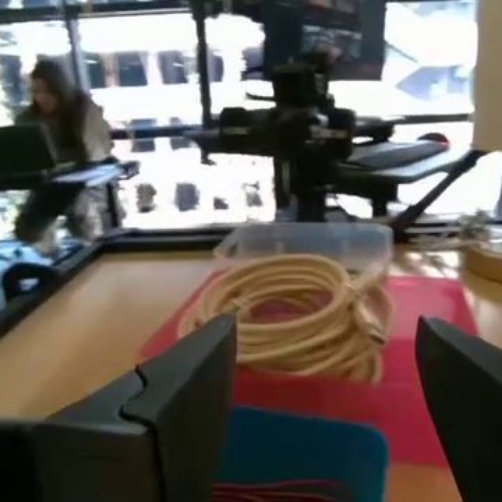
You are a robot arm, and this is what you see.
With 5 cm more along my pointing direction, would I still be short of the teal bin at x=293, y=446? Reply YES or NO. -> YES
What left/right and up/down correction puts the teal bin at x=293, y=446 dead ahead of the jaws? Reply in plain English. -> Shift 0.4 cm left and 14.4 cm down.
